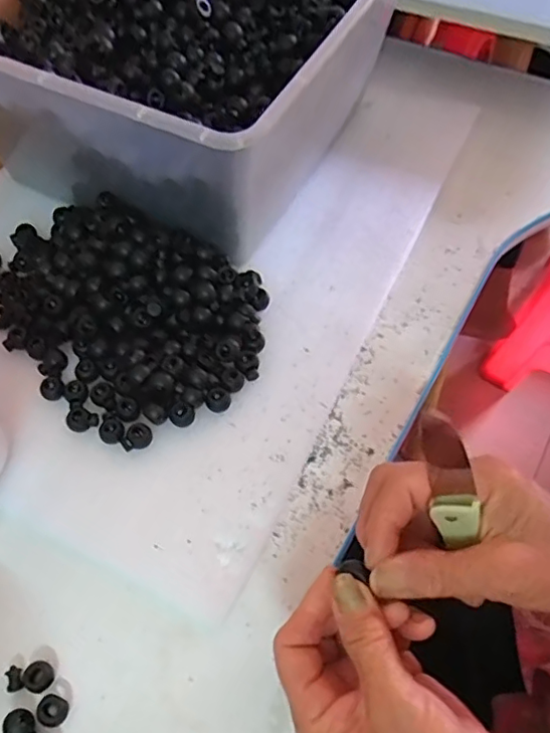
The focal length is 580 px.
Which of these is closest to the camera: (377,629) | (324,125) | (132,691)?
(377,629)

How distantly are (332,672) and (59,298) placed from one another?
12.52 inches

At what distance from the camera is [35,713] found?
0.987 ft

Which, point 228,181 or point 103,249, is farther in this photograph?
point 103,249

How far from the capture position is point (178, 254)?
44.1 cm

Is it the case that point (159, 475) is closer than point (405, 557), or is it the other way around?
point (405, 557)

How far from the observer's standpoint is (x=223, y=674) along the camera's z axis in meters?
0.324

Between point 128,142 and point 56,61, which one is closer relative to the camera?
point 128,142

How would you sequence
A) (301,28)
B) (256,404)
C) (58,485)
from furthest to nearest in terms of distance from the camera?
(301,28)
(256,404)
(58,485)

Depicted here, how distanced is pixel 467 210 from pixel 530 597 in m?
0.359

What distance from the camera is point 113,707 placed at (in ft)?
1.026

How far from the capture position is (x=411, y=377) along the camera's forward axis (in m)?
0.440

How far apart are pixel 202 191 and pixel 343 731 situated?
1.092ft

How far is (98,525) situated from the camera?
360 mm

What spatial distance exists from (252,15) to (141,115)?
0.180 metres

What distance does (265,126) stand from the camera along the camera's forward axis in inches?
14.10

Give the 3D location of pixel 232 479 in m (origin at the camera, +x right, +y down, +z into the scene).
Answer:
(-0.029, 0.077, 0.379)

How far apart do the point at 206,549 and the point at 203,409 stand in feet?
0.328

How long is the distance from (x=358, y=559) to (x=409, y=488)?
4.6cm

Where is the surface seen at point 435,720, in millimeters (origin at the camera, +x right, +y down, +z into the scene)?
(70, 155, 241)

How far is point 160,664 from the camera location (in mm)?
326

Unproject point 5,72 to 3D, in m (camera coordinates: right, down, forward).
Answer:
(-0.176, -0.188, 0.385)

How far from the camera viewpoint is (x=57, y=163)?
1.578ft
